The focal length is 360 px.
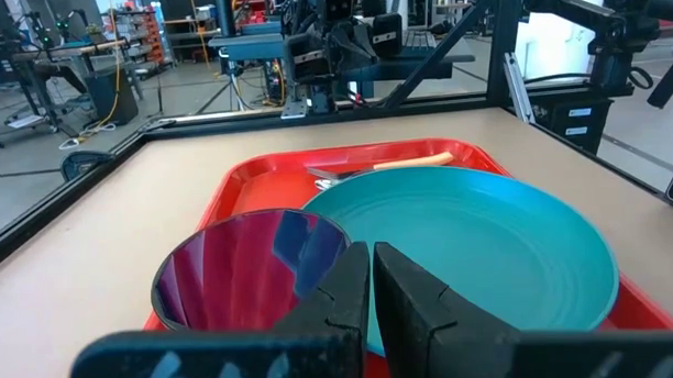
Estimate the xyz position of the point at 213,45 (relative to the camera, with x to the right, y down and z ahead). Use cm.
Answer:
(-39.1, -45.7, 114.0)

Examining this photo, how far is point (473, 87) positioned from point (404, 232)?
565 millimetres

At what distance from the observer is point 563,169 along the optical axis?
460 mm

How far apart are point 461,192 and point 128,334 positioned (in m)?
0.383

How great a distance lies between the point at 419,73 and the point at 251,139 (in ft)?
1.175

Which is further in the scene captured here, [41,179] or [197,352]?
[41,179]

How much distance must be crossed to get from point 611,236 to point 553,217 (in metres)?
0.078

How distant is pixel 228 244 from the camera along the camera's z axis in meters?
0.189

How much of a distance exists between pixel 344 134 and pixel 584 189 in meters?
0.391

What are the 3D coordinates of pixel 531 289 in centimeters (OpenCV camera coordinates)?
(15.4, 8.0, 27.8)

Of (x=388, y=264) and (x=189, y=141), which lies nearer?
(x=388, y=264)

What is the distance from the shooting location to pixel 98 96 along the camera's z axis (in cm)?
460.3

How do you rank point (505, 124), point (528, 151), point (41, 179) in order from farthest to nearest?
point (41, 179), point (505, 124), point (528, 151)

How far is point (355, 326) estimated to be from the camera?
58 mm

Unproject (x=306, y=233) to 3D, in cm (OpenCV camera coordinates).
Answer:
(-1.6, 2.4, 19.1)

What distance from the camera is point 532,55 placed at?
148.59 inches

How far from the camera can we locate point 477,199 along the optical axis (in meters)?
0.375

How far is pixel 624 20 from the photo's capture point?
2.111 feet

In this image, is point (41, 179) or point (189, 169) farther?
point (41, 179)

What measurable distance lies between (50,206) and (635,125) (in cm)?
335.4

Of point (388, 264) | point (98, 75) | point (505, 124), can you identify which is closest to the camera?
point (388, 264)

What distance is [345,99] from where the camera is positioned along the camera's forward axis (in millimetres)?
770

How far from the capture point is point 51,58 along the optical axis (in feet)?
15.304
